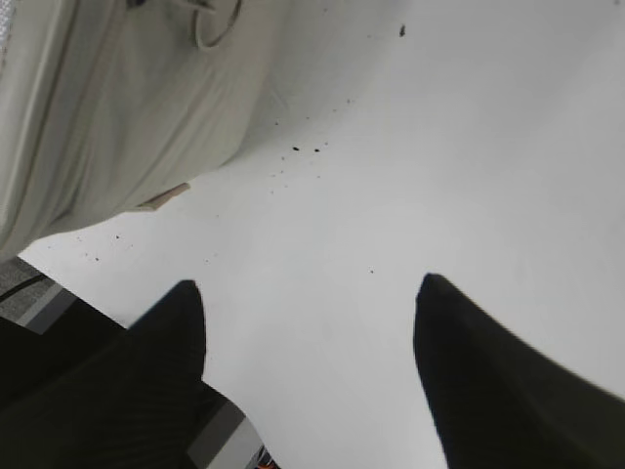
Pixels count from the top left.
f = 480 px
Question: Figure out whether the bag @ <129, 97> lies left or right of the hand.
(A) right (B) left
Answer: B

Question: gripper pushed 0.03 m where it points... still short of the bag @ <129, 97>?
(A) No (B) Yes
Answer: B

